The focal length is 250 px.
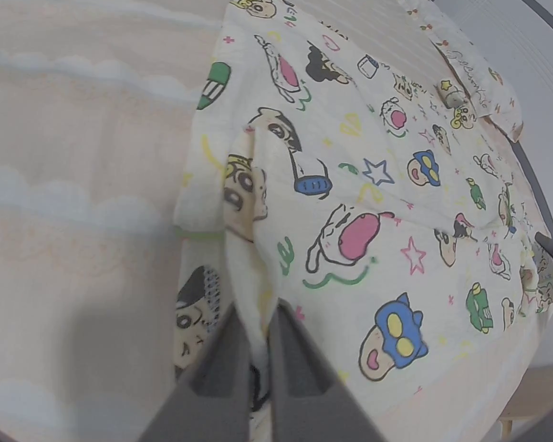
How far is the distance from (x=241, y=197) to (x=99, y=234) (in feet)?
0.20

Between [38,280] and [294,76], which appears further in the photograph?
[294,76]

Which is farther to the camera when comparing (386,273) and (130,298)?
(386,273)

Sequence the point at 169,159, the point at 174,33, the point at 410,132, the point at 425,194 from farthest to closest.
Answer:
1. the point at 410,132
2. the point at 425,194
3. the point at 174,33
4. the point at 169,159

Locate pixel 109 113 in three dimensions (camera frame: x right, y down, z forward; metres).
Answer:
(-0.080, -0.049, 0.095)

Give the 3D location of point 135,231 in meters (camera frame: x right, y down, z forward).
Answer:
(-0.056, 0.006, 0.091)

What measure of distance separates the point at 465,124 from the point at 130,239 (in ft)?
1.45

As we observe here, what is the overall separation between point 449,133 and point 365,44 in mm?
171

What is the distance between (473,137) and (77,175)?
0.46m

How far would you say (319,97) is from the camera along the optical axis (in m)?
0.17

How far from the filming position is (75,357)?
66 millimetres

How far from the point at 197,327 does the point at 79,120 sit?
4.12 inches

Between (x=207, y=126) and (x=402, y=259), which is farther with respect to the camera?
(x=402, y=259)

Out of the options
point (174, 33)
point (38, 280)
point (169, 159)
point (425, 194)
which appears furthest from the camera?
point (425, 194)

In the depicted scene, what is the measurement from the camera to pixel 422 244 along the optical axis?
0.501 ft

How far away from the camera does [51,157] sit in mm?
78

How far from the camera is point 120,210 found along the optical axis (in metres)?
0.09

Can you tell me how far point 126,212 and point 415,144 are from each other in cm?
25.1

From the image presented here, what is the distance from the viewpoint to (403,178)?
192 millimetres

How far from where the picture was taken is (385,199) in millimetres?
140

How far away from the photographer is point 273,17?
172 millimetres

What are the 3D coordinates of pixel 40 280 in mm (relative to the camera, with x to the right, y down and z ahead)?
(-83, 26, 67)

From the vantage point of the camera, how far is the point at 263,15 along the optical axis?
167 millimetres
